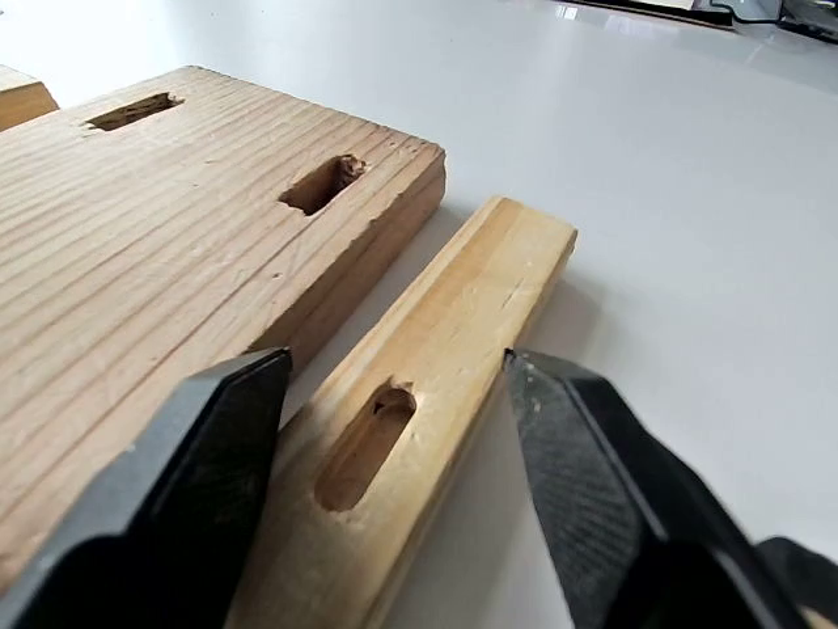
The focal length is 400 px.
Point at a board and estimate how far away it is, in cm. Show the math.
Location: (368, 455)
Endpoints: (321, 386), (459, 457)
Apparent span = √((459 − 321)² + (457 − 386)²) = 155 px
Real span ≈ 3.6 cm
Depth = focal length × real span / apparent span = 400 × 3.6 / 155 = 9.3 cm
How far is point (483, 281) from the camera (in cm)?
12.2
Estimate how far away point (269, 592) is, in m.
0.069
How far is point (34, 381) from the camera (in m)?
0.082
